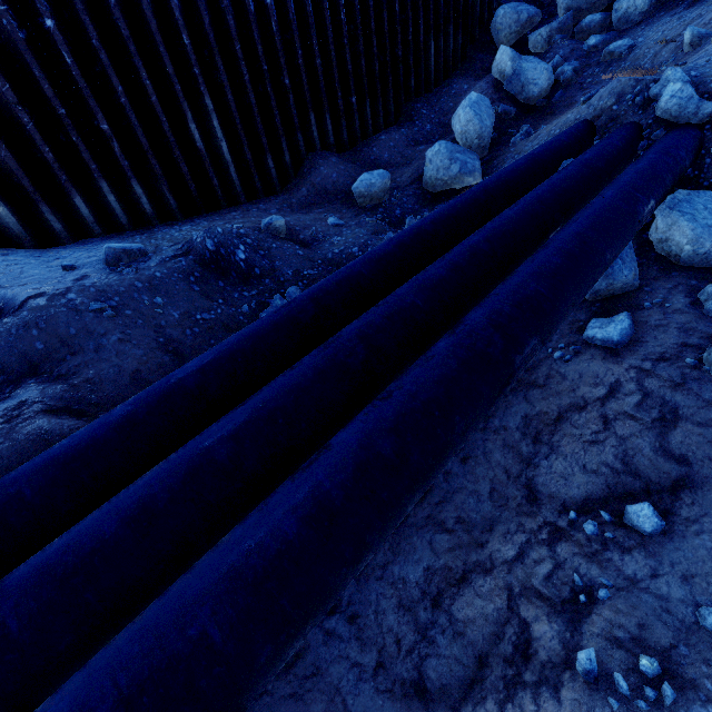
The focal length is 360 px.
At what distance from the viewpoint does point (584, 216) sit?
3996 millimetres

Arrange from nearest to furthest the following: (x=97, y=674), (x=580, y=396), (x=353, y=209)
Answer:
1. (x=97, y=674)
2. (x=580, y=396)
3. (x=353, y=209)

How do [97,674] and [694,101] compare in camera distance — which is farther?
[694,101]

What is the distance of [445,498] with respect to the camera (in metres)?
3.77

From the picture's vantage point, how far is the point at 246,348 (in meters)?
3.16

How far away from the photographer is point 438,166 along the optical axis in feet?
26.1

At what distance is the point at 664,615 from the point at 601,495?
95 centimetres

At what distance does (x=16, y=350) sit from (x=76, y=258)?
2.05 meters

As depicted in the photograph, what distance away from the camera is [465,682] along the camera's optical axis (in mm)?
2896

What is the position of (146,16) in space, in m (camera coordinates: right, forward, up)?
(-3.50, 5.95, 5.68)

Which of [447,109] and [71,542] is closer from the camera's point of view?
[71,542]

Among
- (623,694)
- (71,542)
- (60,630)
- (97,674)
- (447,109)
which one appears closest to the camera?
(97,674)

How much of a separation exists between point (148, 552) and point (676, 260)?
6740 mm

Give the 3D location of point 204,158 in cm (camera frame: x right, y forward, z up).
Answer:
(-314, 736, 408)

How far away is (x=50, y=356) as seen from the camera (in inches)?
165

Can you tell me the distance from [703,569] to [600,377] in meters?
1.83

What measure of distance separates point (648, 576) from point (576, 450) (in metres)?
1.12

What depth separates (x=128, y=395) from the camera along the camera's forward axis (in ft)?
13.6

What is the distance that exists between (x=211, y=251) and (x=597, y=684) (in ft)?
20.4

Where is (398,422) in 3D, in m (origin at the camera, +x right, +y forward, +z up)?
(0.27, 2.26, -0.42)

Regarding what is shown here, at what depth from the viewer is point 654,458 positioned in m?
3.28

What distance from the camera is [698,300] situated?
173 inches
